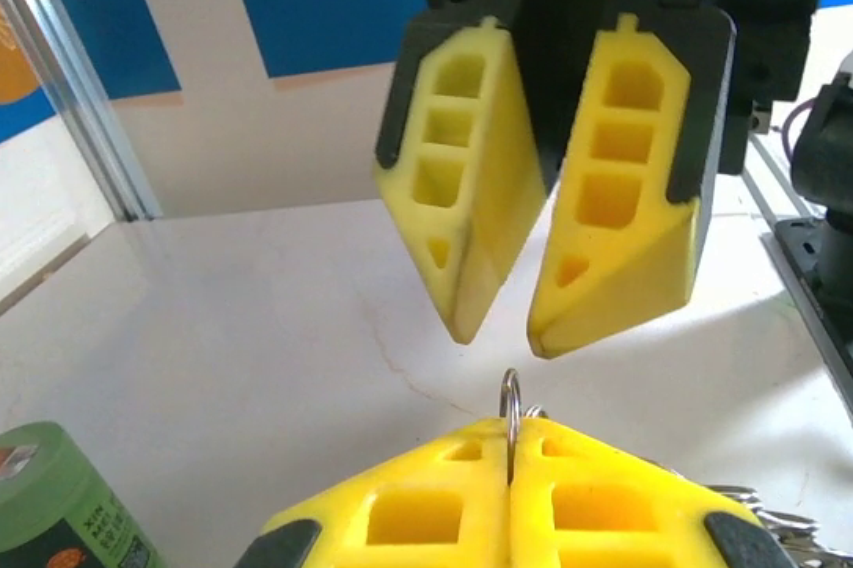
Is the green cylinder on the left or right of the gripper as seen in the photo? Left.
remaining end effector advance to the green cylinder? 112 millimeters.
In the eye-in-hand camera, how far vertically is the green cylinder from the gripper's approach line? Down by 174 millimeters.
